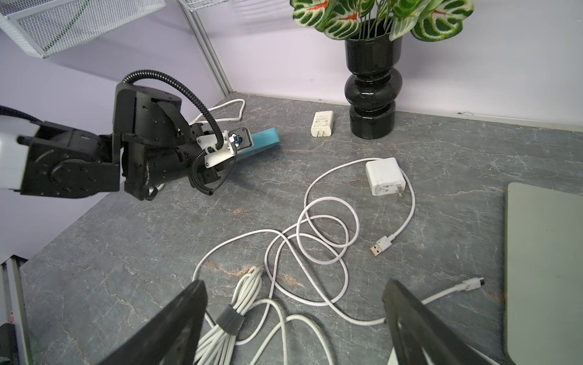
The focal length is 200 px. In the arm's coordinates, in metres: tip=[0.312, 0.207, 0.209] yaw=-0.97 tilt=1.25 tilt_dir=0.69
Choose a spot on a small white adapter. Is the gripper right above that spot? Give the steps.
Small white adapter: at (322, 122)
Where the gripper would land: (336, 353)
Error right in the image: about 0.026 m (measured parallel to the ground, though from here the point appears left of the landing spot)
Error up in the image: about 0.381 m
Image right, in the arm's axes = (cos(yaw), sin(yaw)) = (cos(-0.97), sin(-0.97)) = (0.565, -0.825)
Image up, in the arm's axes = (-sin(yaw), cos(yaw)) = (0.825, 0.565)
Move = error right * image right + error up * image up = 0.026 * (0.565, -0.825) + 0.381 * (0.825, 0.565) = (0.329, 0.194) m
Goal = tip + move = (0.312, 0.207) + (0.329, 0.194) = (0.641, 0.401) m
Length of the move = sqrt(0.329^2 + 0.194^2) = 0.382 m
Lined up (within 0.02 m)? 0.382 >= 0.02, so no
